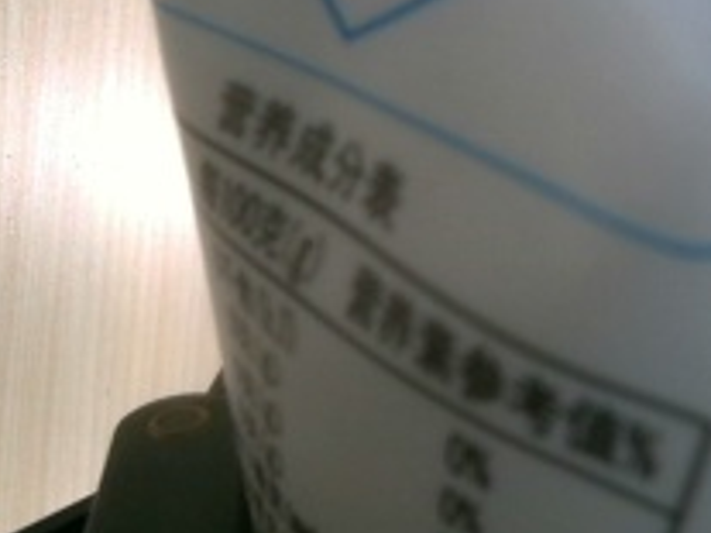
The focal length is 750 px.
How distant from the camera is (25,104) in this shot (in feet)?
0.612

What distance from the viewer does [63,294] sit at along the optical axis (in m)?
0.211

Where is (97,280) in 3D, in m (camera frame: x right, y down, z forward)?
(-0.073, 0.004, 0.225)

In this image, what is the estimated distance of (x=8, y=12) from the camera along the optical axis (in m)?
0.177

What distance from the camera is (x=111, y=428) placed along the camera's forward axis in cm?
24.2

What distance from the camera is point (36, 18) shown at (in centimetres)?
18.6

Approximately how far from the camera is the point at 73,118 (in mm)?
205

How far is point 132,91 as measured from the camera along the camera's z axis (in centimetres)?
22.9

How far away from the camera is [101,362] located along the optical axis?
0.759ft

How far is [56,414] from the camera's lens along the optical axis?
21.4cm

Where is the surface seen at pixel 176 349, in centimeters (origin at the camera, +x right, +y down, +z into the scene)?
(-6.3, 2.9, 27.9)
